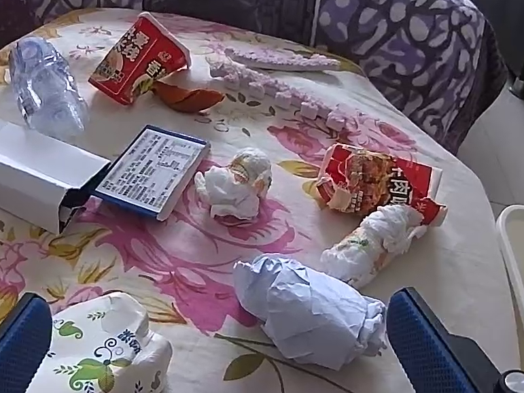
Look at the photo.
Input: Panning which way, left or right, would be a mistake if you want the white carton at <30, 179> centred in the shot?
Output: Right
Input: Rejecting the object shown higher in the frame, which of the red noodle cup or the crumpled pale blue paper ball would be chosen?
Output: The crumpled pale blue paper ball
Input: Would turning the camera left swing it away from or toward the tissue pack?
Output: Toward
Input: A horizontal line sweeps down the photo from the top edge. Which of the red noodle cup or the red wrapper does it touch first?
Output: The red noodle cup
Input: To swap the tissue pack and the white tissue wad, which way should someone at the camera slide the white tissue wad, left or right?
Output: Left
Input: A hand reaching in from which edge of the photo is less likely to knock the red wrapper, right or left?
Output: Left
